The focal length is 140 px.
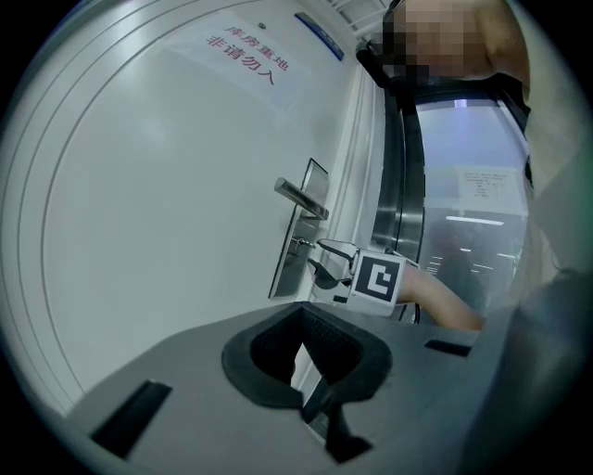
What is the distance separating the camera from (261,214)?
25.3 cm

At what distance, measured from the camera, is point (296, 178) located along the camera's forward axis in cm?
29.3

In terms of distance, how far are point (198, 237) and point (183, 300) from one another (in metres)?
0.106

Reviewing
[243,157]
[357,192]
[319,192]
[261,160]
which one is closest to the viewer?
[243,157]

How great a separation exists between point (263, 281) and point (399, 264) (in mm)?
237

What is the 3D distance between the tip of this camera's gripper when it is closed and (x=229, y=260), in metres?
0.170

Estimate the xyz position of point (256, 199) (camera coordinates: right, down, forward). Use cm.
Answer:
(-7.5, -6.6, 24.1)

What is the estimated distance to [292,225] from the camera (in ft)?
0.967

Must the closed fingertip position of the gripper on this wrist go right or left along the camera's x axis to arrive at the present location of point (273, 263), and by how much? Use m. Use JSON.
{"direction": "left", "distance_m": 0.058}

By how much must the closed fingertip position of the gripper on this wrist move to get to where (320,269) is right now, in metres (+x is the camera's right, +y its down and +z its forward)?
(0.032, 0.006, 0.138)

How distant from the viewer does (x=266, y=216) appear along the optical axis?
0.259 meters

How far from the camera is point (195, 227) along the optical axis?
0.598ft

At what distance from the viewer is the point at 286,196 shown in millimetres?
213

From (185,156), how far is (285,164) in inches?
7.19

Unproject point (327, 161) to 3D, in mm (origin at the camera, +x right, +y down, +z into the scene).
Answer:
(79, -203, 348)

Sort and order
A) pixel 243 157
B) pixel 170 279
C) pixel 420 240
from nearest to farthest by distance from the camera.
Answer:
pixel 170 279 < pixel 243 157 < pixel 420 240

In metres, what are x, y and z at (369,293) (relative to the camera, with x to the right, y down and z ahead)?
(0.082, 0.066, 0.145)

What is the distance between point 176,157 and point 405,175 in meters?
0.871

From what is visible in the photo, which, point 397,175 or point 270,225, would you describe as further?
point 397,175

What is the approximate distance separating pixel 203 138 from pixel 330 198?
30.2 centimetres

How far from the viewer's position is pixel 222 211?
0.207m

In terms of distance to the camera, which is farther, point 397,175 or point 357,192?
point 397,175

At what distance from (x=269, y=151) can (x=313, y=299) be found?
342 millimetres

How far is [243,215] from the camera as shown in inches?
9.06

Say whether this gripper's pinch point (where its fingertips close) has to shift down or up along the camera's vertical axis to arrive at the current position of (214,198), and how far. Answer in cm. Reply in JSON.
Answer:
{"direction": "up", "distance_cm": 11.2}

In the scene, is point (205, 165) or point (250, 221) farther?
point (250, 221)

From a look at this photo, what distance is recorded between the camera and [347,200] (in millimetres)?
365
